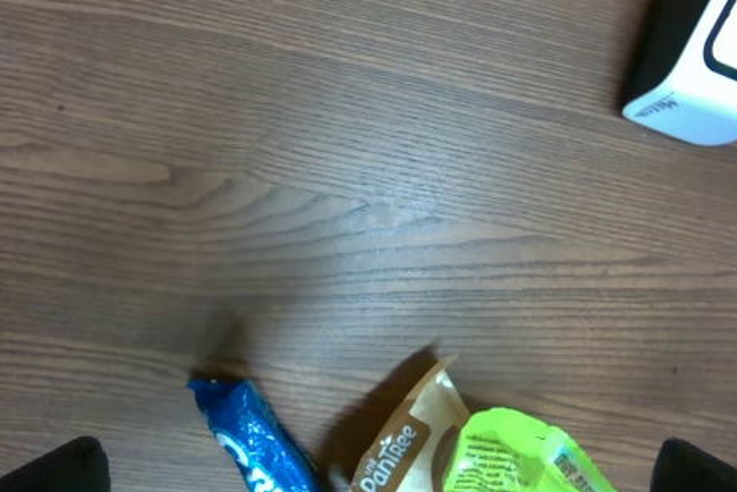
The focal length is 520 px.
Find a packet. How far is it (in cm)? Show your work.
Pixel: (272, 464)
Edge pixels: (244, 478), (297, 447)
Apparent span = sqrt((297 - 244)^2 + (478 - 447)^2) = 61 px
True span ≈ 3.8 cm
Distance from the camera = focal length * true span / apparent span = 520 * 3.8 / 61 = 32.4 cm
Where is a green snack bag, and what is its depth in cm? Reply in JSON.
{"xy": [522, 480], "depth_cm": 31.0}
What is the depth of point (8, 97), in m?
0.316
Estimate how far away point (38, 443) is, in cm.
34.3
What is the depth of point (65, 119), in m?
0.323
